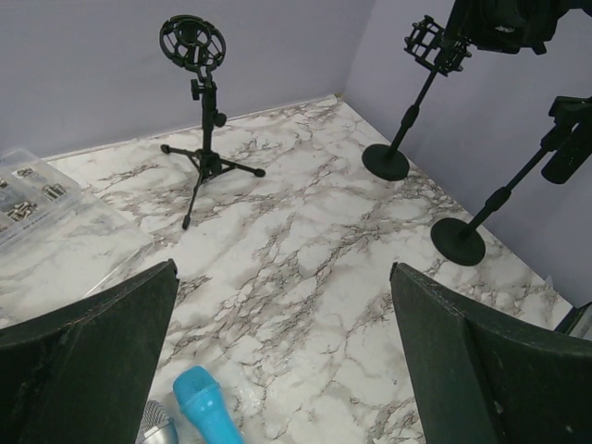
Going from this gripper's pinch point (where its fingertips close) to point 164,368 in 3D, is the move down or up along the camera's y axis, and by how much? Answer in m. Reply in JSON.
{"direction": "down", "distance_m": 0.157}

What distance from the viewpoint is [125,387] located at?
106 mm

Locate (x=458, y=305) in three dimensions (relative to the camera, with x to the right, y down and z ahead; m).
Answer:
(0.042, 0.021, 0.096)

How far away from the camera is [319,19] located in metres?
0.763

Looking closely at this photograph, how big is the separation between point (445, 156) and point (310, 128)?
31.7 centimetres

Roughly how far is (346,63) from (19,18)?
2.215 feet

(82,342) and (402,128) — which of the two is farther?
(402,128)

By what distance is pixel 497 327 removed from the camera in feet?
0.261

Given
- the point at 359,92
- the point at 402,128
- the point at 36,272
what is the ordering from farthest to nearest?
the point at 359,92 → the point at 402,128 → the point at 36,272

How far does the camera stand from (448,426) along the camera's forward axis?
9.4 centimetres

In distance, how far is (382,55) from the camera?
862mm

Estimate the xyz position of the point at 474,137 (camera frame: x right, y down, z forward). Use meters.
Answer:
(0.370, -0.188, 0.759)

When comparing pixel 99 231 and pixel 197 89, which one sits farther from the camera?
pixel 99 231

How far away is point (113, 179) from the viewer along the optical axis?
24.07 inches

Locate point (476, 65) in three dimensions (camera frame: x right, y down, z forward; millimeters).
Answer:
(351, -318, 707)

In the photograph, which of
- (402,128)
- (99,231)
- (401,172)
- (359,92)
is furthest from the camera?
(359,92)

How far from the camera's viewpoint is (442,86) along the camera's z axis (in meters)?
0.776

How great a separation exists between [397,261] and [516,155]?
330 mm

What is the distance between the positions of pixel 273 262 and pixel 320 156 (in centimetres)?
30.2

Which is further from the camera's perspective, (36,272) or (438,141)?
(438,141)

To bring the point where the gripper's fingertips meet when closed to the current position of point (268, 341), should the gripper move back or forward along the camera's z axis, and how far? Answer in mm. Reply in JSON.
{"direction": "forward", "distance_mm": 349}

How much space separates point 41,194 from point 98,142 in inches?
6.10

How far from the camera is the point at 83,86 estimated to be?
1.861ft

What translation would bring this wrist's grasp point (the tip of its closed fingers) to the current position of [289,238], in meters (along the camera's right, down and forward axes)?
(-0.010, 0.001, 0.473)

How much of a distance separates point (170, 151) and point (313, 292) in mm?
372

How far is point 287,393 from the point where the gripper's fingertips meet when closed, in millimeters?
369

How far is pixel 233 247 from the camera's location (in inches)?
22.94
